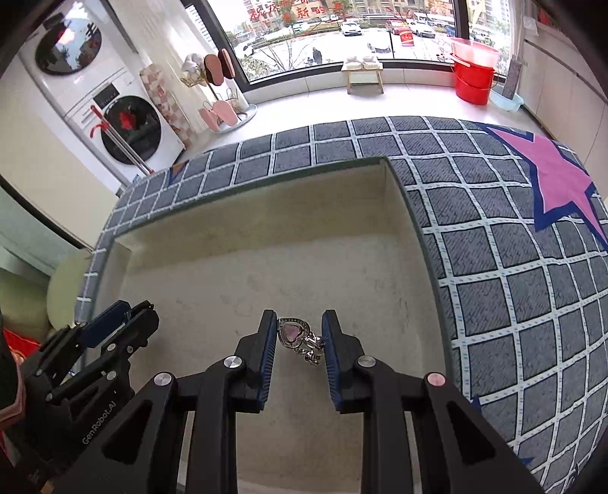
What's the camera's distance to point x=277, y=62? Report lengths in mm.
About 1299 mm

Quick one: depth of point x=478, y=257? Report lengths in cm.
About 12.3 cm

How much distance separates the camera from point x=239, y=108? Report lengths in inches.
About 56.9 in

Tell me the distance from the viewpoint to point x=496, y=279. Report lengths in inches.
About 4.4 in

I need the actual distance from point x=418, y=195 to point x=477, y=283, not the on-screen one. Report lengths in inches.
About 3.1 in

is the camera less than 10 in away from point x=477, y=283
Yes

